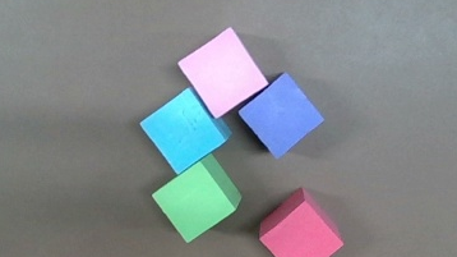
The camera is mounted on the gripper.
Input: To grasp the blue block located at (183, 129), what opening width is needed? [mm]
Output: The blue block located at (183, 129): about 59mm.
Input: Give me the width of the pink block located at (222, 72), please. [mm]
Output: Approximately 58mm.
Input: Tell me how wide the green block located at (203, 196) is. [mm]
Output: Just about 74mm.
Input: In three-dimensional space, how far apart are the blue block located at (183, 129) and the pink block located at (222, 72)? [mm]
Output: Just about 66mm.
